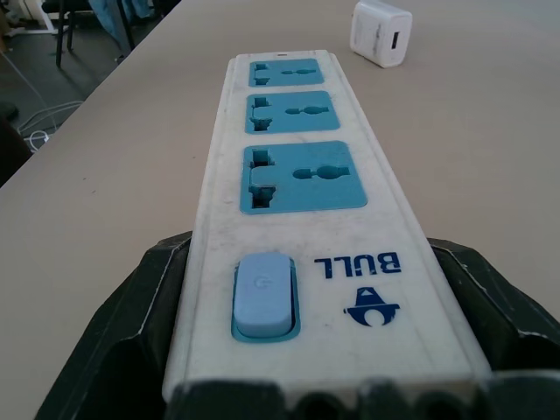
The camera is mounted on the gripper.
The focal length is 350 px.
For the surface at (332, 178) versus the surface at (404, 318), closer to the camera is the surface at (404, 318).
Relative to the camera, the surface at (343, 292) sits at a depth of 0.07m.
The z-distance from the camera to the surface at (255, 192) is 0.09m.
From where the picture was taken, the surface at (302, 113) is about 0.12m away.
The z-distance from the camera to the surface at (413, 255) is 0.07m.
